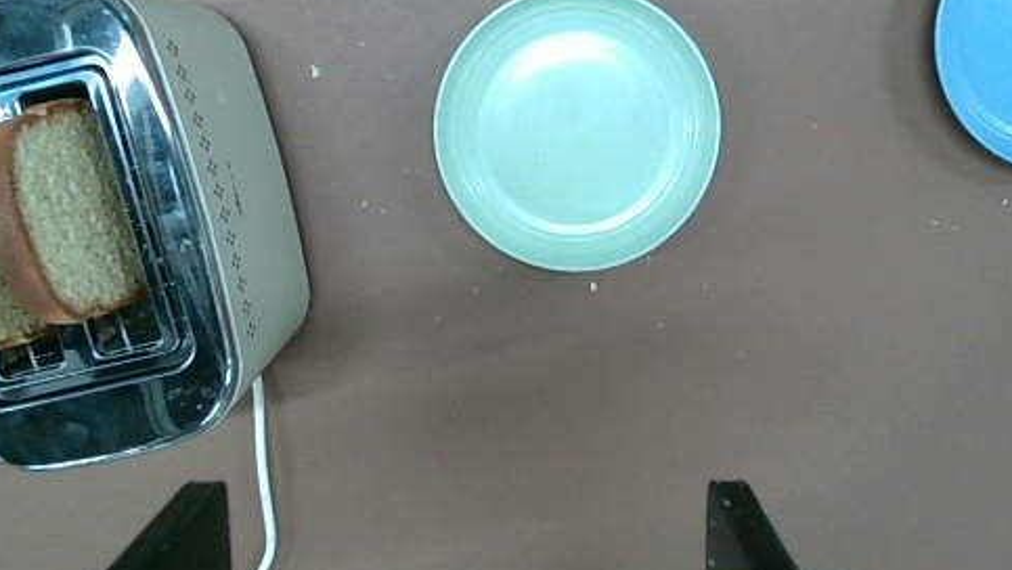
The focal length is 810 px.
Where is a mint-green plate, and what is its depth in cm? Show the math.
Pixel: (579, 107)
Opposite edges: (434, 128), (719, 128)
Span in pixels = 719 − 434 = 285 px
Real span ≈ 19.9 cm
Distance = focal length × real span / span in pixels = 810 × 19.9 / 285 = 56.6 cm
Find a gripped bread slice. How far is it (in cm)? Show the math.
Pixel: (51, 204)
Opposite edges: (23, 113), (86, 318)
Span in pixels = √((86 − 23)² + (318 − 113)²) = 214 px
Real span ≈ 10.0 cm
Distance = focal length × real span / span in pixels = 810 × 10.0 / 214 = 37.9 cm
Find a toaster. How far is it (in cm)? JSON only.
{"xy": [135, 380], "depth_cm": 41.7}
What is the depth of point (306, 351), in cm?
60.3
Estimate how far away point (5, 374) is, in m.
0.417
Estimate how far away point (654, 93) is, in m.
0.575
